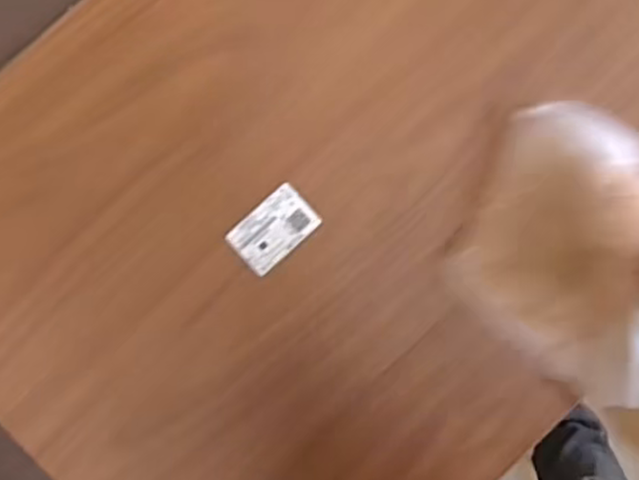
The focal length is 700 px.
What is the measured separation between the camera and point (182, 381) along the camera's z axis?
0.544m

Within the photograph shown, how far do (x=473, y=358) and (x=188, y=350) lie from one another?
20.9cm

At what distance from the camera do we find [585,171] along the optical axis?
402 mm

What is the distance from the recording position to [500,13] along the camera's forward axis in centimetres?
49.1

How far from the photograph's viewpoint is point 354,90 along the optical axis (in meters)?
0.516

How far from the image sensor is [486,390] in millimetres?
514

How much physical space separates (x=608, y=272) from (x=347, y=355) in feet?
0.681

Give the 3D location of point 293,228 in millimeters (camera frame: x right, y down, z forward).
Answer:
(-15, -10, 524)

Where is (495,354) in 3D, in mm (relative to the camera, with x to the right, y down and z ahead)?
(132, 83, 509)

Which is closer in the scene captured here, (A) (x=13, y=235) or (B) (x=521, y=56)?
(B) (x=521, y=56)

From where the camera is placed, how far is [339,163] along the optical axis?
51.8cm

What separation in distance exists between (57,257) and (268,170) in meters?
0.163

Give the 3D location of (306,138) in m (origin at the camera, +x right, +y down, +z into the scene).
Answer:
(-0.007, -0.077, 0.525)

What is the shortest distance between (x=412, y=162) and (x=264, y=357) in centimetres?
18.0

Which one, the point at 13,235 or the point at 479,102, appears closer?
the point at 479,102

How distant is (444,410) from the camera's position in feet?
1.701

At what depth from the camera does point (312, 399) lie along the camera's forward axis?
53.1 centimetres

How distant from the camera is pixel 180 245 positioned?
1.759 ft

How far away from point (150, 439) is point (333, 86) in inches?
11.38

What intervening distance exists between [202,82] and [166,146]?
54mm
